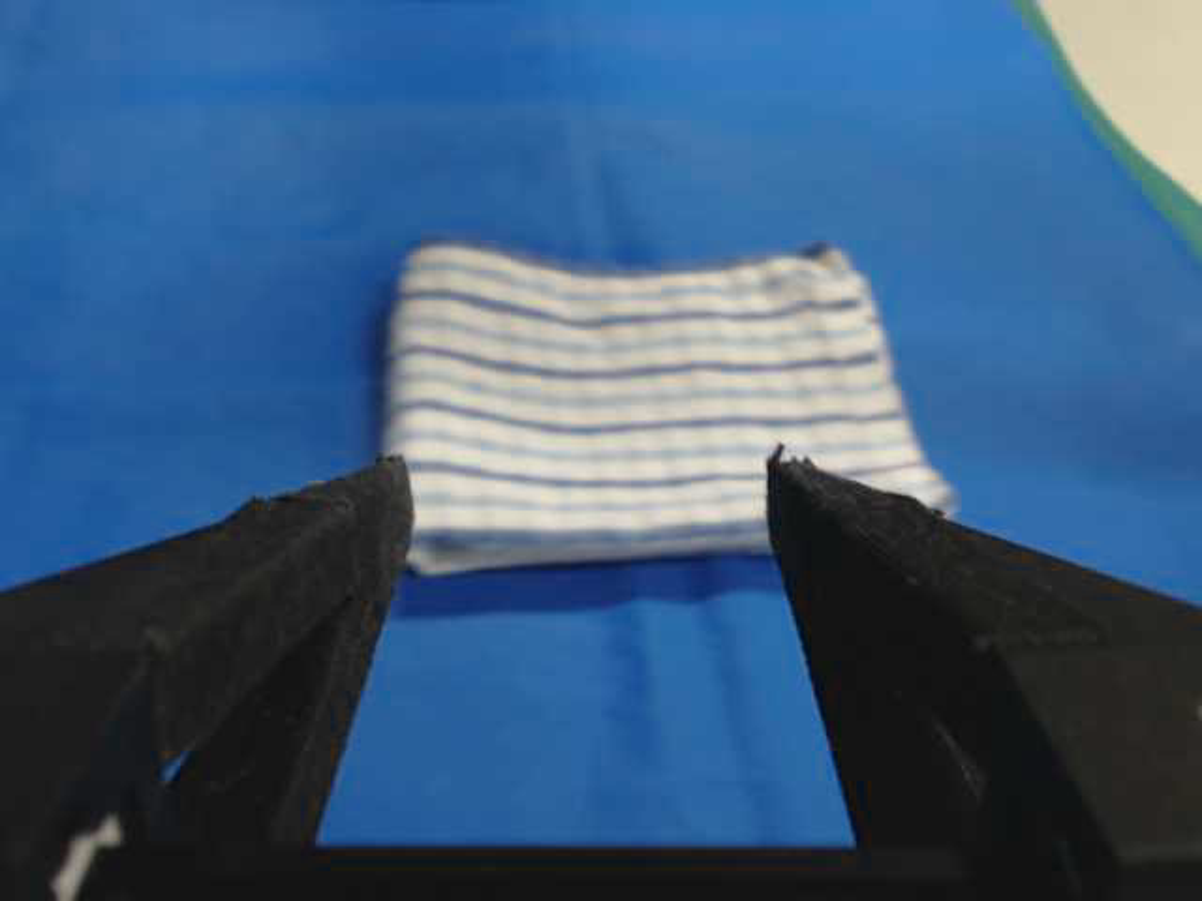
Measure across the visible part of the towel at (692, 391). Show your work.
Physical size ≈ 18.1 cm
Edges: (383, 412), (893, 379)
Apparent size = √((893 − 383)² + (412 − 379)²) = 511 px
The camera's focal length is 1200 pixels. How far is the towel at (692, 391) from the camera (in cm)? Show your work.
Distance from the camera = focal length × physical size / apparent size = 1200 × 18.1 / 511 = 42.5 cm
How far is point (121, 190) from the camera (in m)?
0.495
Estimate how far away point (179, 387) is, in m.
0.421
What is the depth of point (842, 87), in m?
0.572
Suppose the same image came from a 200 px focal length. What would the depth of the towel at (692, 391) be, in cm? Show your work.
Distance from the camera = focal length × physical size / apparent size = 200 × 18.1 / 511 = 7.1 cm
